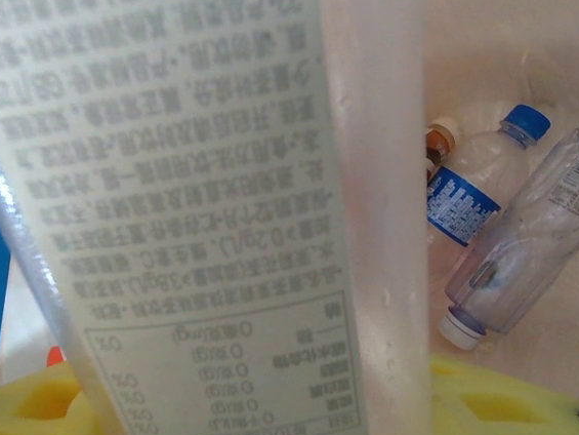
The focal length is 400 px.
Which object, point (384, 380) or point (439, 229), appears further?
point (439, 229)

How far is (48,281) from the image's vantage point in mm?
51

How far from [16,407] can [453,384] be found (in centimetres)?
7.3

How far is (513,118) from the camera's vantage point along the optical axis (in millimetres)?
305

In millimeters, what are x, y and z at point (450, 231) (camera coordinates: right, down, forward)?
(123, 11, 311)

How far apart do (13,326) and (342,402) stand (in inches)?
29.10

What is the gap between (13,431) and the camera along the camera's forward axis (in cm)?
5.5

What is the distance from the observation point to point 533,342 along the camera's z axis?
32.1 cm

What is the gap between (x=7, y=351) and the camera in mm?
620

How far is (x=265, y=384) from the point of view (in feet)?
0.18

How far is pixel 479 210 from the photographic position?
0.995 feet

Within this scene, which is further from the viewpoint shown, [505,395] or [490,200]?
[490,200]

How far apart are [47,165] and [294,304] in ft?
0.11

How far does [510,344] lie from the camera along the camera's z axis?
0.33 m

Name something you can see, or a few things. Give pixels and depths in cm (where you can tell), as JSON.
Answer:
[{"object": "blue-capped bottle", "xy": [474, 184], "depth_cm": 30.5}, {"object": "clear pale-labelled bottle", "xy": [188, 179]}]

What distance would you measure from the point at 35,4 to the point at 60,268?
1.18 inches

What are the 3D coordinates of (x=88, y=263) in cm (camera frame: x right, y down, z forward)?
(-2.5, 0.6, 4.9)

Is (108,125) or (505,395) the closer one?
(108,125)
